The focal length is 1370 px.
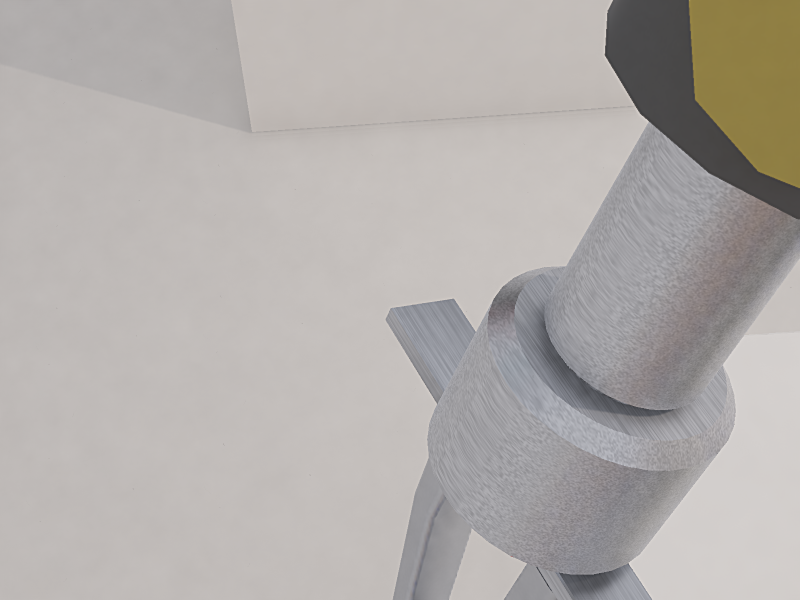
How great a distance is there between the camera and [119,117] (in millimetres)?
1960

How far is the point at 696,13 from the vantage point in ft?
0.686

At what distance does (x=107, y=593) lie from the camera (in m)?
1.596

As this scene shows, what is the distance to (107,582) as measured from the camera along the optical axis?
160.3cm

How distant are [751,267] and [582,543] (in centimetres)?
8.4

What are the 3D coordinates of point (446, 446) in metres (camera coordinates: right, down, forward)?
(0.011, 0.036, 0.339)

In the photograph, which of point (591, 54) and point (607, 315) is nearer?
point (607, 315)

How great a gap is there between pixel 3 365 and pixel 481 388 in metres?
1.524

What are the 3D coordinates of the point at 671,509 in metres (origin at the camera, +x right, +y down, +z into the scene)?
(0.066, 0.051, 0.333)

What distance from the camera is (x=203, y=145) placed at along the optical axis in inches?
76.09

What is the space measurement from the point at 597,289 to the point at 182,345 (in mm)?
1501

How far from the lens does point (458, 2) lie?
1.750m

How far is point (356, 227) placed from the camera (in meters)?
1.859

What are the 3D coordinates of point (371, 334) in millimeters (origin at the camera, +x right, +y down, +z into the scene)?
(-37, 45, 1773)

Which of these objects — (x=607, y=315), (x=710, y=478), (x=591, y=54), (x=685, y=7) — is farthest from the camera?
(x=591, y=54)

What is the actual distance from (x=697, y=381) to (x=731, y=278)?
0.112 feet

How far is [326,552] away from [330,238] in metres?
0.445

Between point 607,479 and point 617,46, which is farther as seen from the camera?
point 607,479

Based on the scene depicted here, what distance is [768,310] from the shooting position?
1787mm

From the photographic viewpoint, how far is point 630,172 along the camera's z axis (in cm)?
29.1

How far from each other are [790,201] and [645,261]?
0.046 m

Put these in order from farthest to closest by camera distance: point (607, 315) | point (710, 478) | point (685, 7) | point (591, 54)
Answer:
point (591, 54), point (710, 478), point (607, 315), point (685, 7)
